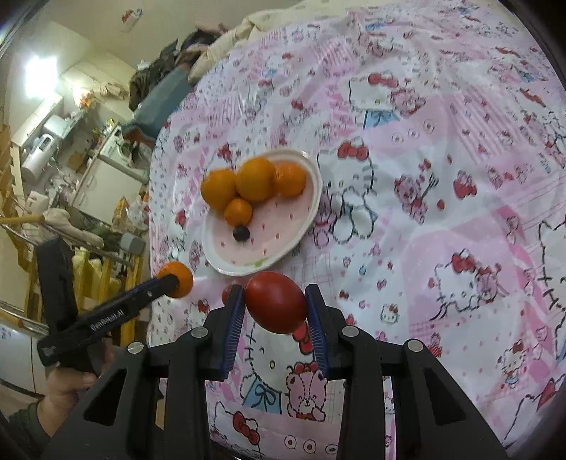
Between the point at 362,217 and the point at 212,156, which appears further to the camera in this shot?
the point at 212,156

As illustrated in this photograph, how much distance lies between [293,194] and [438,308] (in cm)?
21.2

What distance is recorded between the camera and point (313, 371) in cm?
17.3

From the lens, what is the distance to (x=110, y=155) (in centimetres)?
192.5

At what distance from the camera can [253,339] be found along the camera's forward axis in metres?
0.234

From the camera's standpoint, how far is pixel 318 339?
8.3 cm

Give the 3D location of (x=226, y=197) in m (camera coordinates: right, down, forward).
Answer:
(-0.081, -0.046, 0.306)

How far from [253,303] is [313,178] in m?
0.190

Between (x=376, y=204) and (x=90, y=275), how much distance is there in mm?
1984

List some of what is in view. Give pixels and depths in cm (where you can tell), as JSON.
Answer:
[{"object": "plate", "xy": [309, 212]}, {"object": "red tomato", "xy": [276, 307], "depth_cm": 10.7}]

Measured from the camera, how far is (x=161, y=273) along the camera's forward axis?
21.5cm

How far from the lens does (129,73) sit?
2001 mm

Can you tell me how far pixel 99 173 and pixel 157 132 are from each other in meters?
2.210

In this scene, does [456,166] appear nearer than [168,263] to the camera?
Yes

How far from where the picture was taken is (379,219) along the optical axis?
0.663 ft

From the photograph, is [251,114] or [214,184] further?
[251,114]

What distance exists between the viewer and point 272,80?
1.374 feet

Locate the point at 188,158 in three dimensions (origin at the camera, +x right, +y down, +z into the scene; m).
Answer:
(-0.231, -0.177, 0.485)
